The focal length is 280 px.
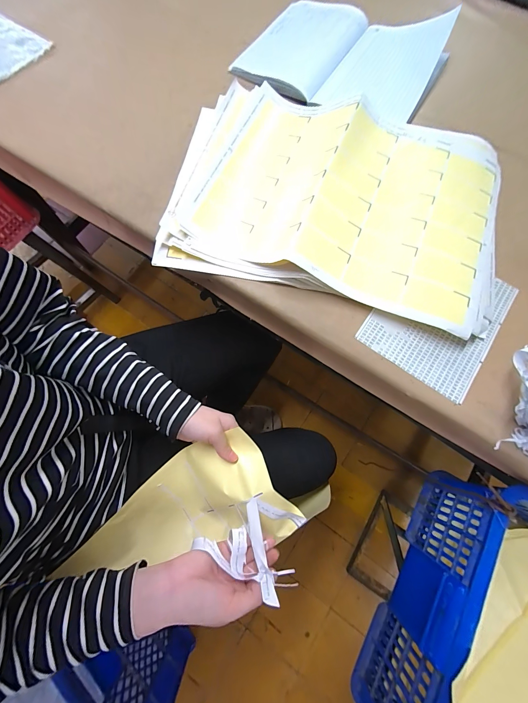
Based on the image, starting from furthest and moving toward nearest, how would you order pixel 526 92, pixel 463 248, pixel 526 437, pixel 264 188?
pixel 526 92, pixel 264 188, pixel 463 248, pixel 526 437

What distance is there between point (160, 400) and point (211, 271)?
0.637ft

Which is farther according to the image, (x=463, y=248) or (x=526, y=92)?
(x=526, y=92)

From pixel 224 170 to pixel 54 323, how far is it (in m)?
0.324

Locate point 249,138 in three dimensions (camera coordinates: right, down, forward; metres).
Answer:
(-0.024, -0.339, 0.442)

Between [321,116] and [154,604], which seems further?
[321,116]

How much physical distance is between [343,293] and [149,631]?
0.439m

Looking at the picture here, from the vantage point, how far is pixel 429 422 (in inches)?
16.09

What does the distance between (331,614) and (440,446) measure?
25.76 inches

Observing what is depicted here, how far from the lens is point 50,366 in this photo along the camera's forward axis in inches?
13.10

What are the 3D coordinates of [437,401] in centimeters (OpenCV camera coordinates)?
(22.0, 6.4, 35.3)

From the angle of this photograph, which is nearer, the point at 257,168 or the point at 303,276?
the point at 303,276

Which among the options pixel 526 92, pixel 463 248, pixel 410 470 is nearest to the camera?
pixel 463 248

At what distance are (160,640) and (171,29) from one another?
63.93 inches

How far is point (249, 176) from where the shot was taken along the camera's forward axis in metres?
0.432

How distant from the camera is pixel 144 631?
28.0cm

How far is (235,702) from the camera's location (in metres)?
0.824

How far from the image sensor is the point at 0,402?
23.5cm

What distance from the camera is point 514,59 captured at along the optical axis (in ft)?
1.741

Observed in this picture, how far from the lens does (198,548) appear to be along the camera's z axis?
33.3 cm

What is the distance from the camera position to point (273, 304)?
15.36 inches

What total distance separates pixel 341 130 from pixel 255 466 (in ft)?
1.642

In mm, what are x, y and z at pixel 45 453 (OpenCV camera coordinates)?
(-224, 104, 284)
